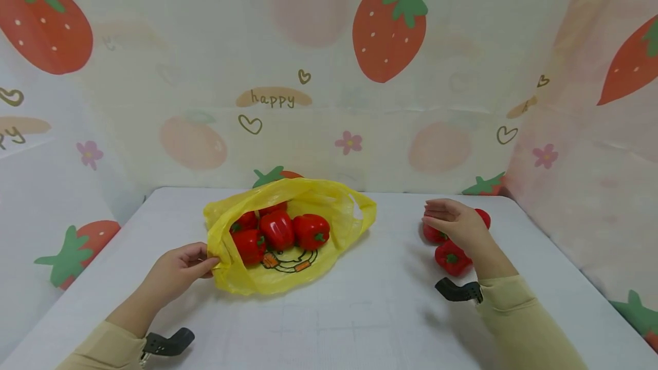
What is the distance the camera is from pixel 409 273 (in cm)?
53.9

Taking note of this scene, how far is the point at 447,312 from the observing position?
0.477 meters

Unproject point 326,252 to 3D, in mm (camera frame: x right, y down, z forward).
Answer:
(-13, 161, 569)

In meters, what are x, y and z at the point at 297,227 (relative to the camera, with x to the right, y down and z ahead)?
(-0.074, 0.099, 0.556)

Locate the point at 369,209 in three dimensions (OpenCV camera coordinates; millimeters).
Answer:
(83, 60, 590)

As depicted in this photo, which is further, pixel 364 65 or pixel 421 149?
pixel 421 149

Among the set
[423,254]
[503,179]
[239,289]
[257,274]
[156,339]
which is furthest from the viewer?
[503,179]

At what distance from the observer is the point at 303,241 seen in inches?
21.78

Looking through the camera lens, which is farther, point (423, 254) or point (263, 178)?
point (263, 178)

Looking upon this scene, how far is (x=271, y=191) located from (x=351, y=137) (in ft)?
0.847

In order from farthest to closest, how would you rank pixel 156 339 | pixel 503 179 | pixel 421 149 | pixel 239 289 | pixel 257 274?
pixel 503 179
pixel 421 149
pixel 257 274
pixel 239 289
pixel 156 339

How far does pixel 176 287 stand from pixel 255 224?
0.225 metres

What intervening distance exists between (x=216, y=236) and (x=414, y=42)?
0.534 meters

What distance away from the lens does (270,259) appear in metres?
0.547

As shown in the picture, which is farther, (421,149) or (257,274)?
(421,149)

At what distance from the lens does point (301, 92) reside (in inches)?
22.05

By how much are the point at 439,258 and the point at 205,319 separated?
446 millimetres

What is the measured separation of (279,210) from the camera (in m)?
0.590

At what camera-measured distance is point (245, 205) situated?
484mm

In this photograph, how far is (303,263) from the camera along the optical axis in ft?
1.779

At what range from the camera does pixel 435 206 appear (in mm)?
486

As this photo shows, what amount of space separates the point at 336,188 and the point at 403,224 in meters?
0.204

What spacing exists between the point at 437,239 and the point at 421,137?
0.274m
